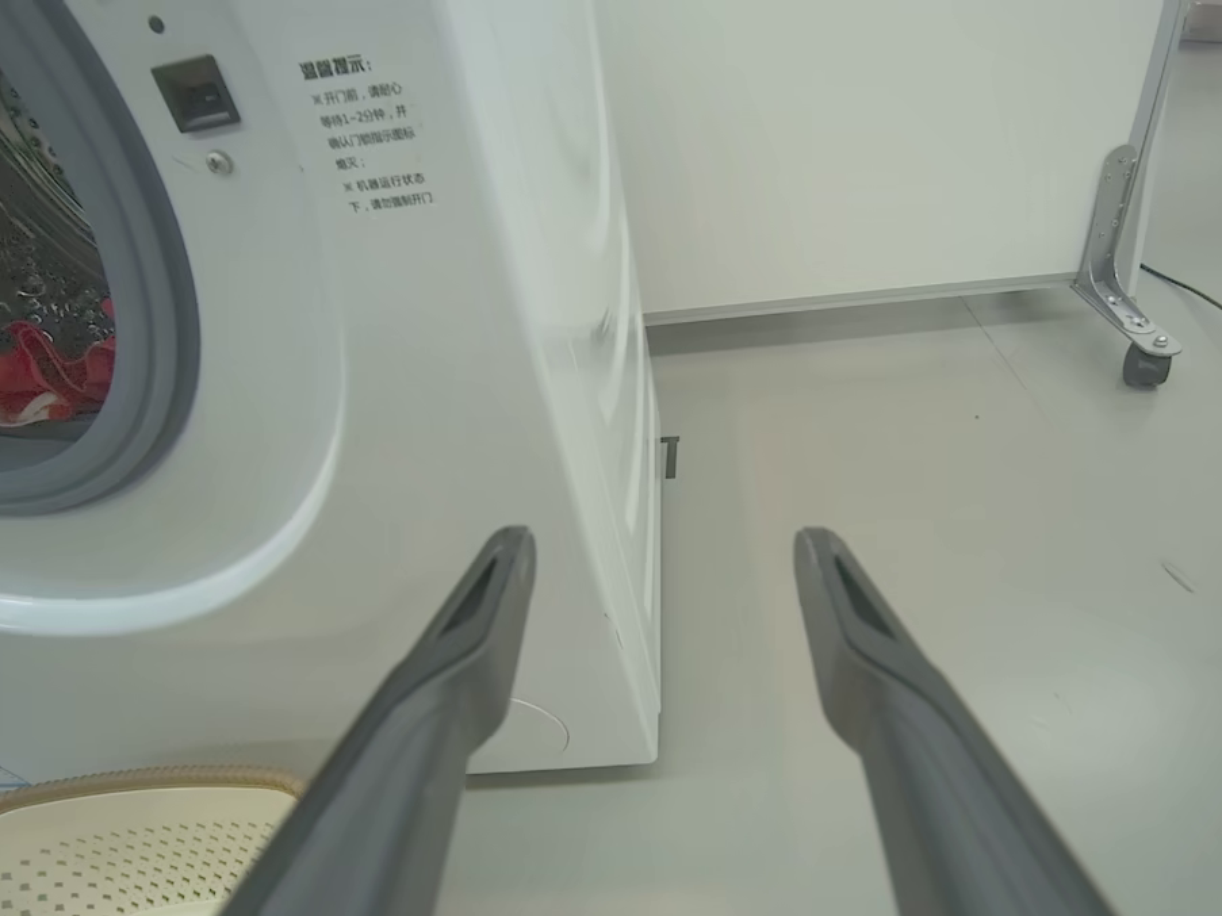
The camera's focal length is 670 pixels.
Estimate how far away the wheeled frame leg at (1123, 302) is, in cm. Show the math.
Real size ≈ 24.2 cm
Edge pixels: (1098, 187), (1143, 388)
Apparent size = √((1143 - 1098)² + (388 - 187)²) = 206 px
Distance from the camera = focal length · real size / apparent size = 670 · 24.2 / 206 = 78.7 cm
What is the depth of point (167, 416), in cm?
28.6
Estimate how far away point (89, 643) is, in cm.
36.9
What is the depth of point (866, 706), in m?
0.077
